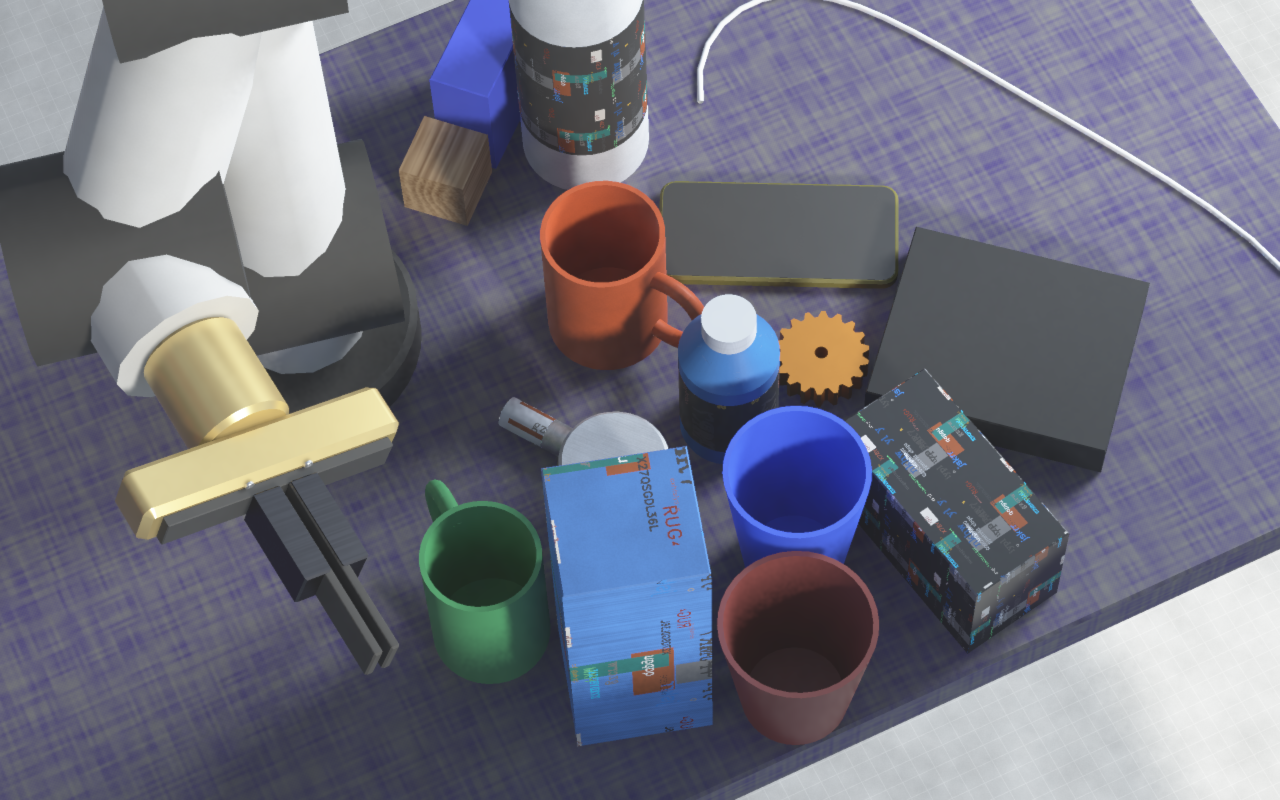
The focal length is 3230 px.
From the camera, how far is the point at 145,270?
5.253 ft

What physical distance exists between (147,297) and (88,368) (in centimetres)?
29.2

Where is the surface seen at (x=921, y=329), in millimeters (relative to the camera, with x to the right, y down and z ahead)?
(161, -40, 1845)

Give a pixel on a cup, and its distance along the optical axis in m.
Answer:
(796, 483), 1.788 m

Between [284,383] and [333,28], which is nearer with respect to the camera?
[284,383]

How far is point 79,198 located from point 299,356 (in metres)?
0.24

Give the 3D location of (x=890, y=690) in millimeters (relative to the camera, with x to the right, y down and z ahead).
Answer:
(137, 159, 1766)

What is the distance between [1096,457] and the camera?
5.948ft

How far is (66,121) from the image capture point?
309.7 centimetres

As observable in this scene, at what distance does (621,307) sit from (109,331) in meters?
0.32

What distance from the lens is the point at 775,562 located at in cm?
170.5

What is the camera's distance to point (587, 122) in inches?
73.22

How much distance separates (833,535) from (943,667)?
0.393 feet

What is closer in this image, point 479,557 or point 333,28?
point 479,557

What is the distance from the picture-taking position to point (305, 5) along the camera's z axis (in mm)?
1545

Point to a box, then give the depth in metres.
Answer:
(479, 76), 1.874 metres

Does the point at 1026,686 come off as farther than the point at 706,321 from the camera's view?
Yes

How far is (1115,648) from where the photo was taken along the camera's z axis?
280.9cm

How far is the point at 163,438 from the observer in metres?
1.85
